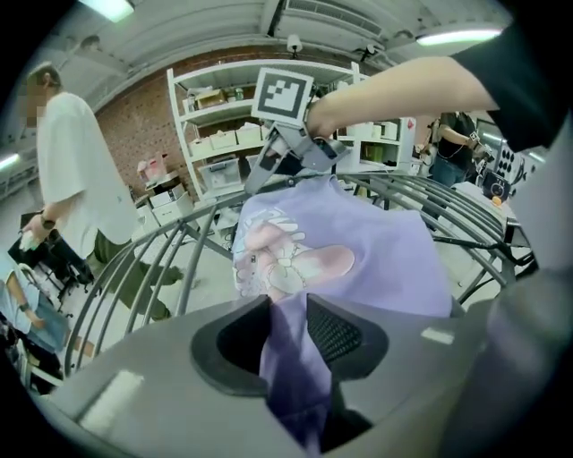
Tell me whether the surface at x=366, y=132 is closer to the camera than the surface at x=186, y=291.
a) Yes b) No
b
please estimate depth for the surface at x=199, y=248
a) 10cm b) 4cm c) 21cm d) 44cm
c
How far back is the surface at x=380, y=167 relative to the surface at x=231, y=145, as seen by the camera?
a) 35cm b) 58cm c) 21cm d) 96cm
b
